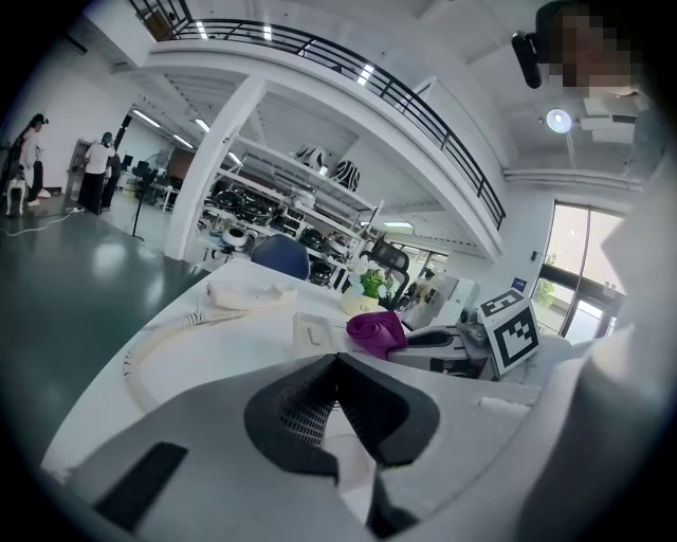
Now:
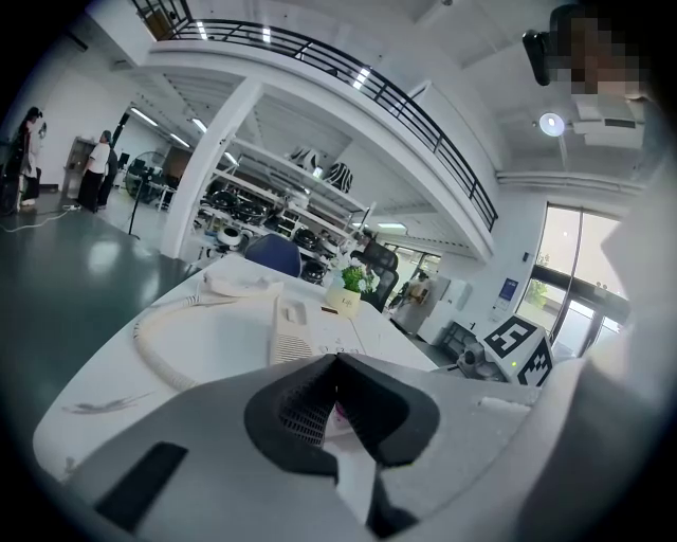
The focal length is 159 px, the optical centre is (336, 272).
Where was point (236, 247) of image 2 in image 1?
[241, 247]
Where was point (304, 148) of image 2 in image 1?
[309, 146]
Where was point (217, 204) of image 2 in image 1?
[221, 204]
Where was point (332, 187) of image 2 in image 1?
[339, 186]
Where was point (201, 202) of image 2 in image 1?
[205, 203]
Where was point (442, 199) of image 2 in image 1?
[451, 197]
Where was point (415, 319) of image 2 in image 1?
[423, 319]
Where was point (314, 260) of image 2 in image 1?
[321, 261]
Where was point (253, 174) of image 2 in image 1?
[257, 173]
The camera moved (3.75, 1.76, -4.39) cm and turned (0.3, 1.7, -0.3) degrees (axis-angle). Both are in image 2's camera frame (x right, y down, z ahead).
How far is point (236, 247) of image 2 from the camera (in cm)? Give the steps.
In image 1: (241, 247)
Lens distortion: too large to triangulate
Depth by eye ≈ 177.2 cm
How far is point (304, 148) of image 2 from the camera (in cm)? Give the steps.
In image 1: (309, 146)
Lens distortion: too large to triangulate
Depth by eye ≈ 165.3 cm
